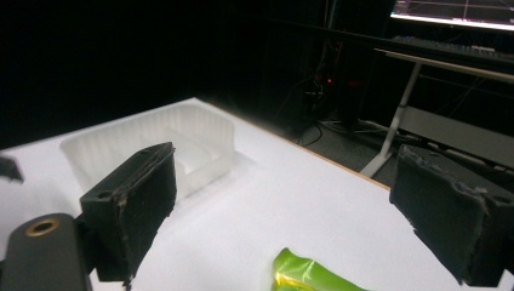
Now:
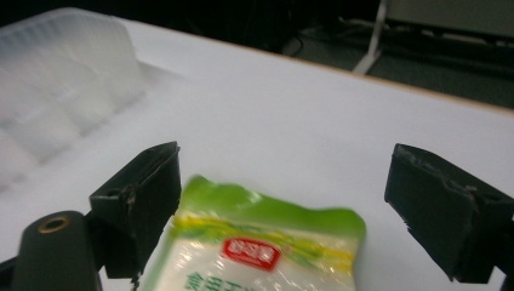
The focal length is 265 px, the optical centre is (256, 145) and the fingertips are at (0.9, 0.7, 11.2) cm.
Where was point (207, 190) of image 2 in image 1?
[292, 260]
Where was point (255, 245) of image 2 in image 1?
out of view
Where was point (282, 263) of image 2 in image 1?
out of view
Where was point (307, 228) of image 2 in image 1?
out of view
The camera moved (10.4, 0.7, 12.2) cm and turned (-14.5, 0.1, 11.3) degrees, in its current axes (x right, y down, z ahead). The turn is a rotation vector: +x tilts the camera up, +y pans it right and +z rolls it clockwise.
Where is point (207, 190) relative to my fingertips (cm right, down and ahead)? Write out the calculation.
Match in image 1: (292, 260)
Lens distortion: small
Corrected for the turn = (292, 260) rotated by (14.5, -0.1, -11.3) degrees = (303, 179)
Parallax in x = 303 - 207 = 96 px
Pixels from centre = 303 - 256 = 47 px
Depth = (focal length * move right - pixels from centre * move ahead) / parallax = (265 * 10.4 - 47 * 12.2) / 96 = (2756 - 573.4) / 96 = 2182.6 / 96 = 22.7 cm
Right of the camera = (x - centre x) * depth / focal length = (207 - 256) * 22.7 / 265 = -4.2 cm
Down from the camera = (y - centre y) * depth / focal length = (190 - 145) * 22.7 / 265 = 3.9 cm
From the fingertips = (right, down, depth) - fingertips = (-4.2, 3.9, 22.7) - (0.9, 0.7, 11.2) = (-5.1, 3.2, 11.5) cm
Would the fingertips close on that exact spot? no
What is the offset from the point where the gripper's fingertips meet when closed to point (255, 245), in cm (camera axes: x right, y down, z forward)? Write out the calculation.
Match in image 1: out of view, so can't triangulate
Depth by eye: about 18.0 cm
Right of the camera = (x - centre x) * depth / focal length = (255 - 256) * 18.0 / 265 = -0.1 cm
Down from the camera = (y - centre y) * depth / focal length = (245 - 145) * 18.0 / 265 = 6.8 cm
From the fingertips = (right, down, depth) - fingertips = (-0.1, 6.8, 18.0) - (0.9, 0.7, 11.2) = (-1.0, 6.1, 6.8) cm
Would the fingertips close on that exact spot? no
